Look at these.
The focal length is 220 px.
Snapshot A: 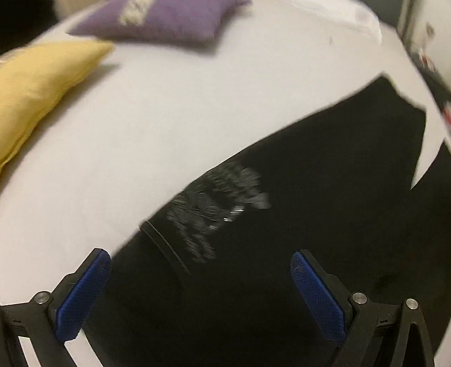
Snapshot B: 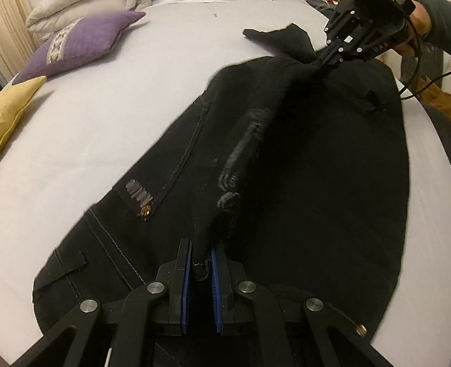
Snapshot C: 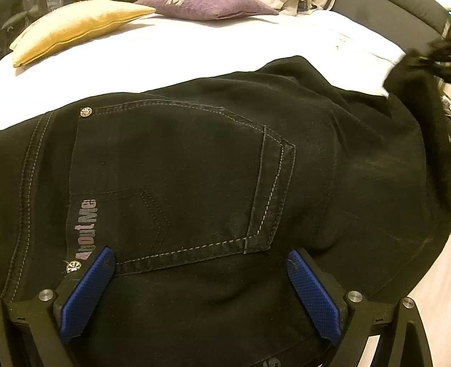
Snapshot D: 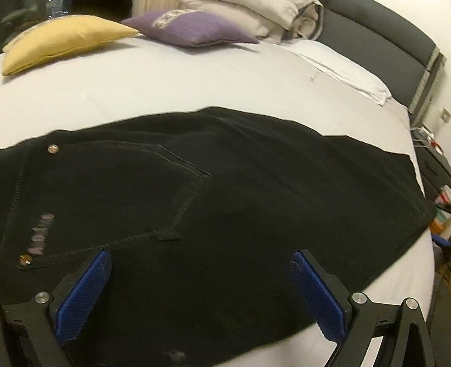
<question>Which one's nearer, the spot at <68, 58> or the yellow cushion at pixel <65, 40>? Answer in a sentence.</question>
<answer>That's the yellow cushion at pixel <65, 40>.</answer>
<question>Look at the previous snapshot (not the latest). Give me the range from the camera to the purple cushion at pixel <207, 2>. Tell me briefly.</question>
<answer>About 19.6 inches from the camera.</answer>
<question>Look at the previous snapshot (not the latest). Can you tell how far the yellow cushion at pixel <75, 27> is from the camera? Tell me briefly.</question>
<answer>Depth: 14.0 inches.</answer>
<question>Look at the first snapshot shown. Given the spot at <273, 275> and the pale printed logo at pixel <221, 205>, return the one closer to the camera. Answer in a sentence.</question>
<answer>The spot at <273, 275> is closer to the camera.</answer>
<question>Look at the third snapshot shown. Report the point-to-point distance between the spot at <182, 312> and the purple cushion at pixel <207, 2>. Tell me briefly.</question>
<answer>roughly 29.1 inches</answer>
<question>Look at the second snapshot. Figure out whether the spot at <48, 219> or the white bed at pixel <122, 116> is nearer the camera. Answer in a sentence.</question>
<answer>It looks like the spot at <48, 219> is nearer.</answer>
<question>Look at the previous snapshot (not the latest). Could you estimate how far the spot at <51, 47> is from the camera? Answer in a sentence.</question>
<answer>The camera is 13.3 inches from the spot at <51, 47>.</answer>
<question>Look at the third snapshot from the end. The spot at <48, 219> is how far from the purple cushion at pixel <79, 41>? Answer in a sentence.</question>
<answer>It's about 21.8 inches.</answer>
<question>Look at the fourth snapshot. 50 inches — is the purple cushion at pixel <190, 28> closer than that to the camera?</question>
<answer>Yes</answer>
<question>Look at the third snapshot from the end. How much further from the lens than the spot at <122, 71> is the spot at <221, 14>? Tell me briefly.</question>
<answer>Roughly 9.6 inches farther from the camera.</answer>
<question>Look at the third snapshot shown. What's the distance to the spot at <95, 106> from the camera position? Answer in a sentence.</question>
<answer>The spot at <95, 106> sits about 5.9 inches away.</answer>
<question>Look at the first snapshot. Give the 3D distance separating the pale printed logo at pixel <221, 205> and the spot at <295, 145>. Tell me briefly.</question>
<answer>Around 4.9 inches.</answer>
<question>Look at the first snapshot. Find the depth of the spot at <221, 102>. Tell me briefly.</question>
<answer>Depth: 12.5 inches.</answer>
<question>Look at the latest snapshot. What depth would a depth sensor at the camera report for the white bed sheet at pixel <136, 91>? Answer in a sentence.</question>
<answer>It's 14.4 inches away.</answer>
